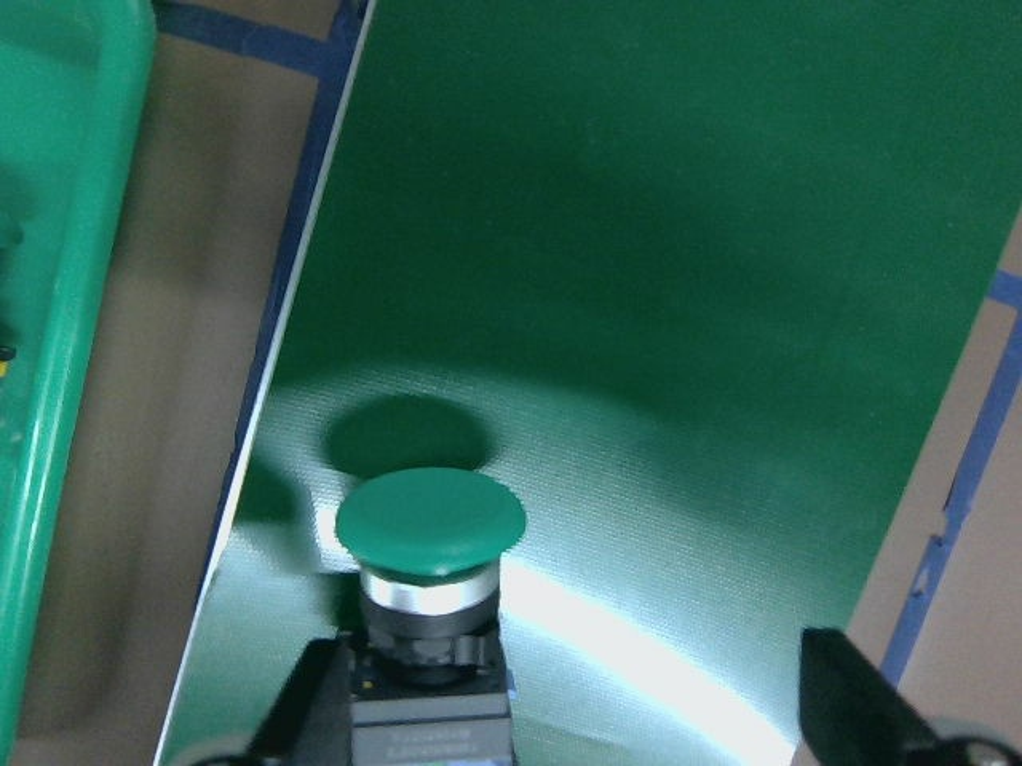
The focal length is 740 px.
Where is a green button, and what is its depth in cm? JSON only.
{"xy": [423, 522], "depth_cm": 15.2}
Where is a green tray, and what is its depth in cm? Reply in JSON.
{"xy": [75, 56], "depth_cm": 20.4}
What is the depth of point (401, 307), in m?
0.160
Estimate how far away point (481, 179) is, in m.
0.157
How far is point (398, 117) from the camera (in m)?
0.153
